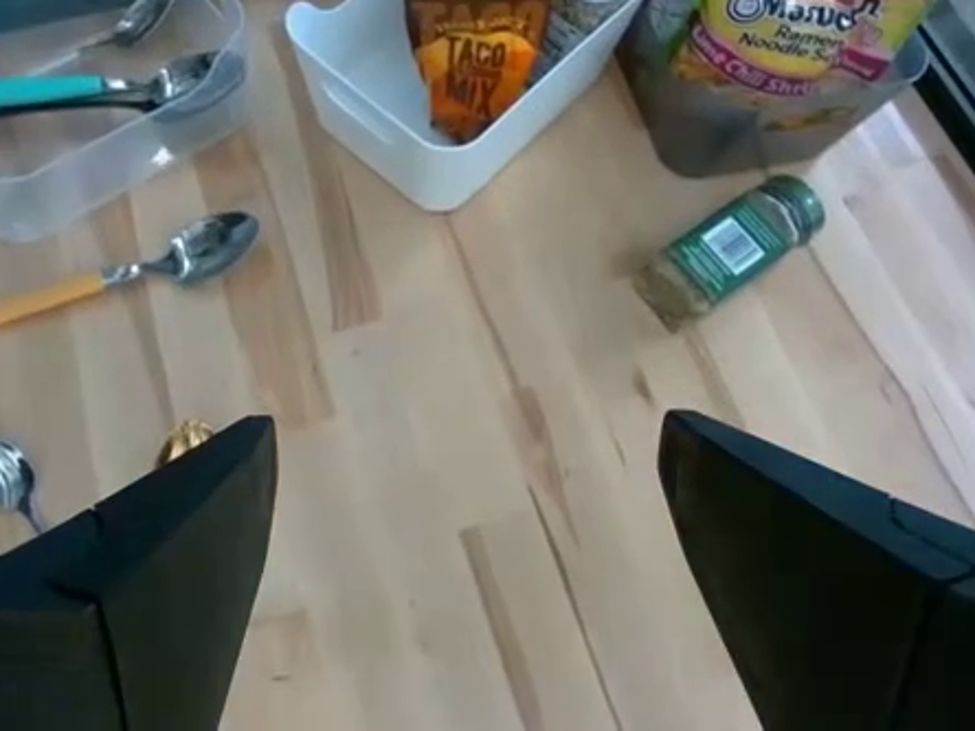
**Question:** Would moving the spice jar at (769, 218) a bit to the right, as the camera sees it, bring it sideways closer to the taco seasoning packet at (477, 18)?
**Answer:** No.

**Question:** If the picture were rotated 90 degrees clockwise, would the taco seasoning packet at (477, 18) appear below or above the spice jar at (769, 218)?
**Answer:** Above.

